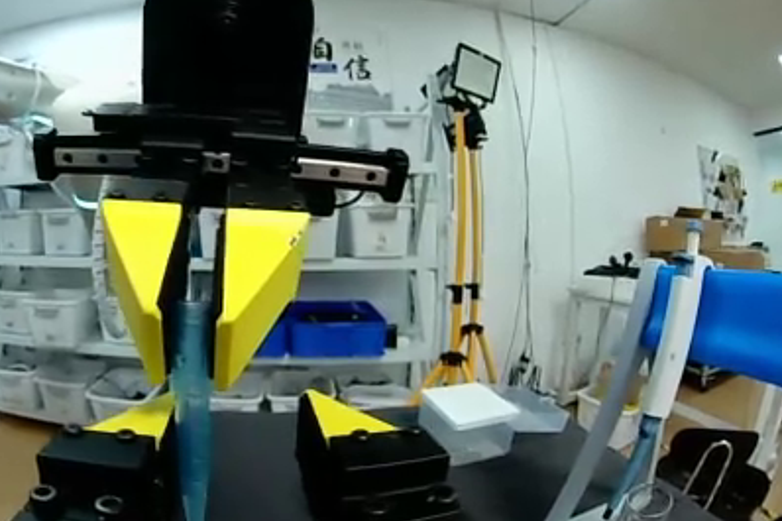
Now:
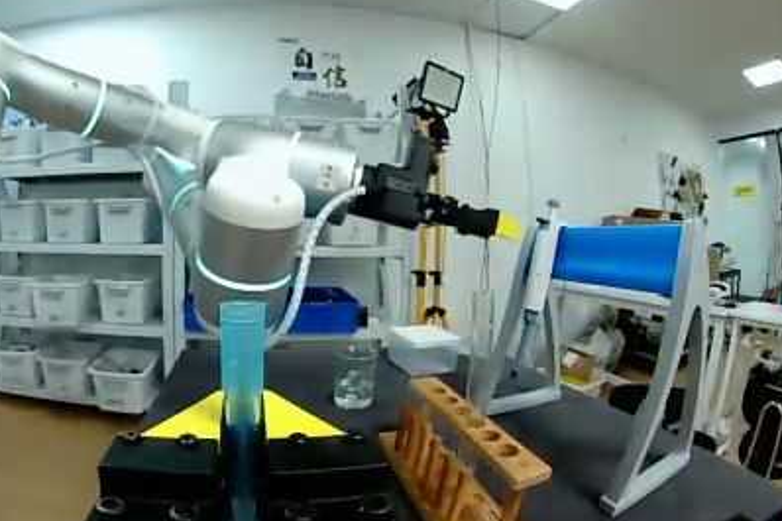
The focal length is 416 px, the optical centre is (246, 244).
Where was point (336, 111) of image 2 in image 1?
[360, 104]
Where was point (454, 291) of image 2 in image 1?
[493, 306]
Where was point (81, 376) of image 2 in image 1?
[80, 400]
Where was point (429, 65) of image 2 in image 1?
[462, 49]
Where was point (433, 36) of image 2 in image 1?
[462, 22]
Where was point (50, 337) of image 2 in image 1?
[52, 355]
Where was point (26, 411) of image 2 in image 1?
[27, 433]
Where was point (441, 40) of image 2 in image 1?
[471, 26]
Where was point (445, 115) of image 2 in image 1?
[480, 105]
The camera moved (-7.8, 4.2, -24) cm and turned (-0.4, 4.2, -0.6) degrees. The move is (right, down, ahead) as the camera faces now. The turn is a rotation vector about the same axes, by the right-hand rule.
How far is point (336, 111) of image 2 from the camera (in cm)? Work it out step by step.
Match in image 1: (360, 104)
Lens distortion: too large to triangulate
Estimated depth ≈ 252.6 cm
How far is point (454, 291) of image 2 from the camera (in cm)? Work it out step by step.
Match in image 1: (493, 306)
Lens distortion: too large to triangulate
Estimated depth ≈ 251.3 cm
